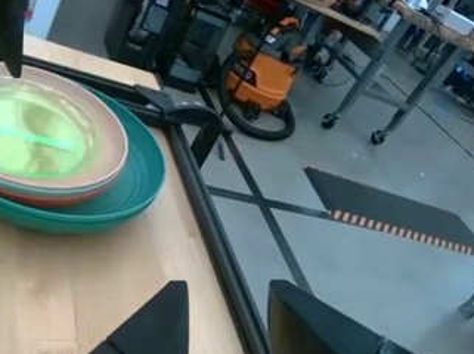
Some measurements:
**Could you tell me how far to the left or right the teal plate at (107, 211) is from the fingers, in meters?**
Roughly 0.081 m to the left for the teal plate at (107, 211).

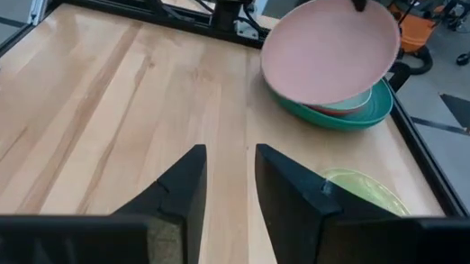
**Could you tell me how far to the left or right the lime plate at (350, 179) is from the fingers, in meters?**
Roughly 0.214 m to the right for the lime plate at (350, 179).

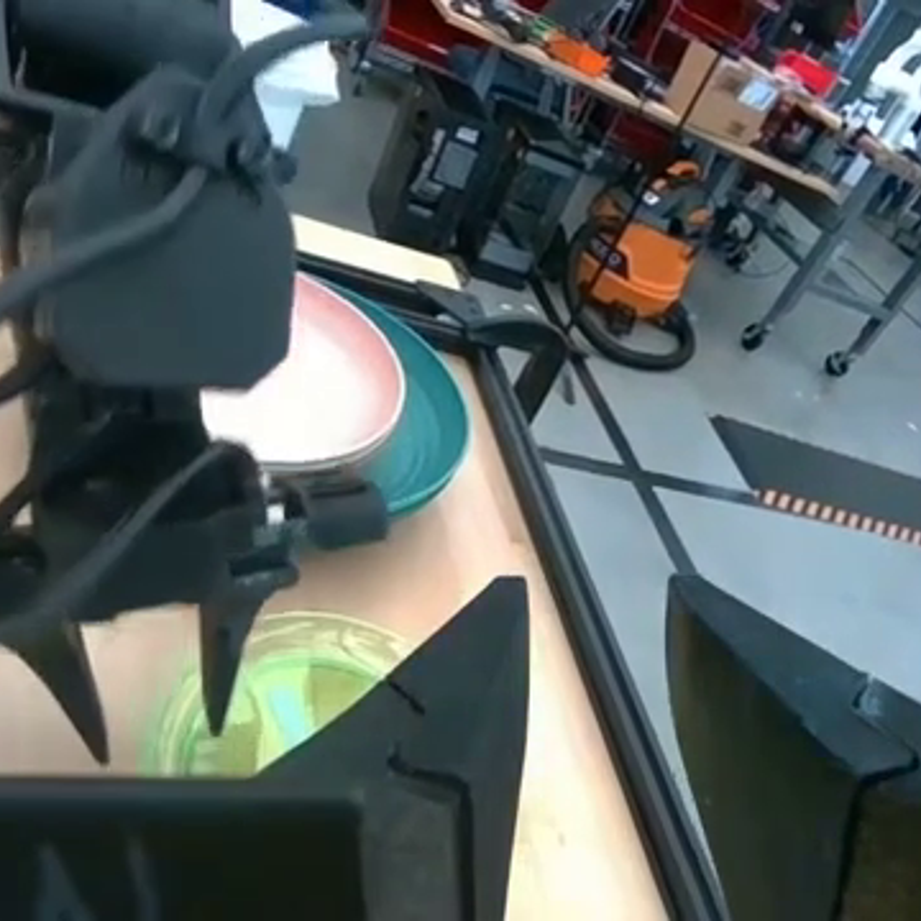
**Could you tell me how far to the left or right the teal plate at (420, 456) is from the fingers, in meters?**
Roughly 0.068 m to the left for the teal plate at (420, 456).

